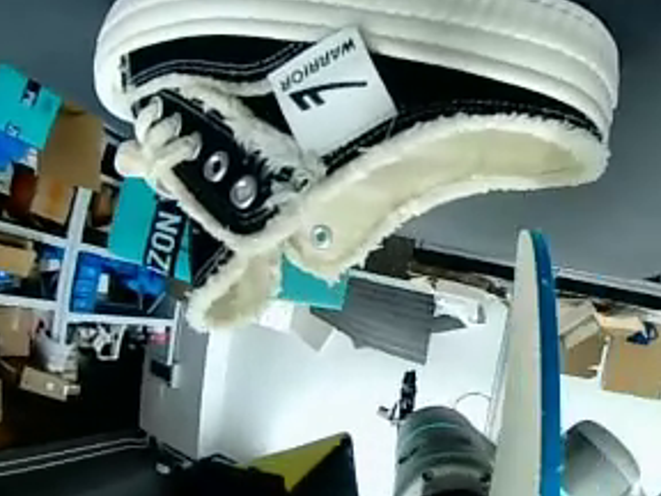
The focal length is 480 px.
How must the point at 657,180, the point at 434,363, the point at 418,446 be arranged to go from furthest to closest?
the point at 434,363
the point at 418,446
the point at 657,180

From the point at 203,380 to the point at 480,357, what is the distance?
2433mm

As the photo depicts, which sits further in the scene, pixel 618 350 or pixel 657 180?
pixel 618 350

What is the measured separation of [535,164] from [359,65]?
0.268ft

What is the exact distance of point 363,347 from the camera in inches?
141.95

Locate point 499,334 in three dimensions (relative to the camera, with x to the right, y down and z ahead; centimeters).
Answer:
(117.3, 61.5, 321.1)

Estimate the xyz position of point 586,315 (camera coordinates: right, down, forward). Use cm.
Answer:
(81.5, 22.4, 138.3)

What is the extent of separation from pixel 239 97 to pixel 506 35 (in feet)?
0.32

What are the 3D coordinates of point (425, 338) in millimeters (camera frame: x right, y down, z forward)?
(652, 633, 3285)

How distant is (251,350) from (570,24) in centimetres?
416.1

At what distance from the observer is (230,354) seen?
13.802ft

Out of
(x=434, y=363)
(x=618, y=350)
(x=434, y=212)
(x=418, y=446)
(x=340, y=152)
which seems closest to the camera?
(x=340, y=152)

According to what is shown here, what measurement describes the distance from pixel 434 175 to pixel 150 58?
0.14 m

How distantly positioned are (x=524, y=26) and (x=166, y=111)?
0.15m

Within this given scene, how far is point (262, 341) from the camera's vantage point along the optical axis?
13.320 feet

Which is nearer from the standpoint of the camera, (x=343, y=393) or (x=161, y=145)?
(x=161, y=145)

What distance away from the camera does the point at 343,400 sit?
3.69 metres

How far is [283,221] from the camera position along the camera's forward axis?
6.15 inches

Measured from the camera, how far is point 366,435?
3.57m

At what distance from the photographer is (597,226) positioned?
0.39 m

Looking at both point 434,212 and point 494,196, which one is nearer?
point 494,196

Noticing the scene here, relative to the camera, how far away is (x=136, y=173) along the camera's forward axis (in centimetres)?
22.9

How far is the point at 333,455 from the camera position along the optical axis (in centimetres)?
9.5
